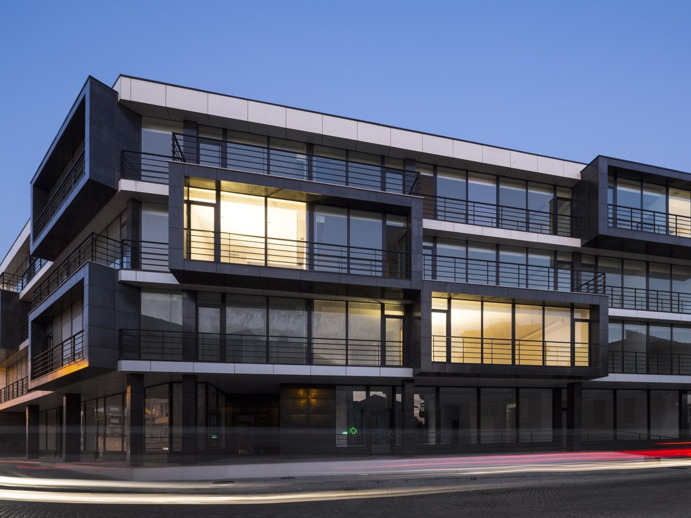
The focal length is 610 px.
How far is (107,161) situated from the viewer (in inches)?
815

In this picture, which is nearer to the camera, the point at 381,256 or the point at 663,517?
the point at 663,517

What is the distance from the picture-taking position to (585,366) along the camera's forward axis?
997 inches

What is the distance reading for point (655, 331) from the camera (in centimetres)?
2874

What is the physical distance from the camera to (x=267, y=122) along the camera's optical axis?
2274 cm

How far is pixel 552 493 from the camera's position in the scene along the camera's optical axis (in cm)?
1399

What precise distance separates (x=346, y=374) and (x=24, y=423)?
27844 mm

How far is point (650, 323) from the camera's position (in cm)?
2864

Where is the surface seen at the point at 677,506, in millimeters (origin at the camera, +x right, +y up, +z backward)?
(6449, -4808, -11788)

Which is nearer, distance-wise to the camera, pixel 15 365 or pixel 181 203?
pixel 181 203

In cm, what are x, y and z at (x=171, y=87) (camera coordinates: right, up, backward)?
(-615, 610, -2174)

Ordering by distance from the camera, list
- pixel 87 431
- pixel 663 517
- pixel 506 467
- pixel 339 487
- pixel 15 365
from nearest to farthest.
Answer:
pixel 663 517 → pixel 339 487 → pixel 506 467 → pixel 87 431 → pixel 15 365

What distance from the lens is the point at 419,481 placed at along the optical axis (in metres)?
17.3

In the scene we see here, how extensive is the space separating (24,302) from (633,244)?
3248 cm

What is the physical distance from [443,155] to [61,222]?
15.6 meters

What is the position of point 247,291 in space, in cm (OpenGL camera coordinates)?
(-358, -117, -2240)

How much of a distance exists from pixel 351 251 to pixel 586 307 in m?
10.8

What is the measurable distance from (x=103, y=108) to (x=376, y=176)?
10.3 metres

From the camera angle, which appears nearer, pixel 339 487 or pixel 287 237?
pixel 339 487

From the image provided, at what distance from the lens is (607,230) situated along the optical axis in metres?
26.0

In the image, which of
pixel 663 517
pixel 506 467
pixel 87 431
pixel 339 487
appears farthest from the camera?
pixel 87 431

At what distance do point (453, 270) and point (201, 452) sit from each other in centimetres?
1212

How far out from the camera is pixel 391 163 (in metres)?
25.2
